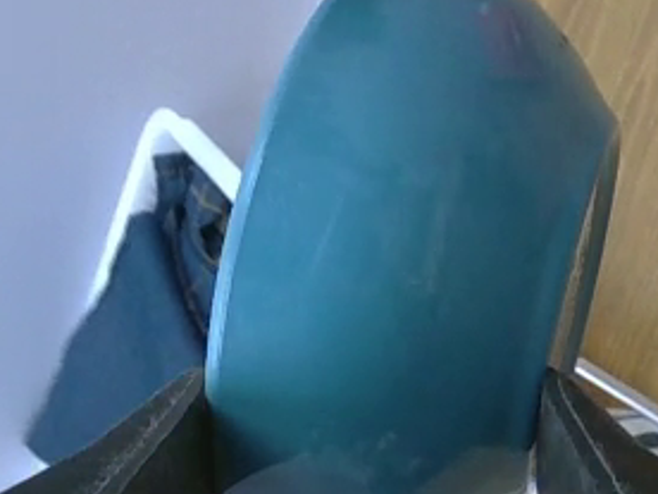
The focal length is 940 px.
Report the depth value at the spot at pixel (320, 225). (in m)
Approx. 0.128 meters
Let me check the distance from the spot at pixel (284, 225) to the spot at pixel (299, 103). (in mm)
Approx. 18 millimeters
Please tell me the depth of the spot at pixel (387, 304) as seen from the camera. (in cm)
Approx. 12.7 centimeters
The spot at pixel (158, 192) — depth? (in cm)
Approx. 64.6 centimeters
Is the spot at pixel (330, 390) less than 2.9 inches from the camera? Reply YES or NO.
NO
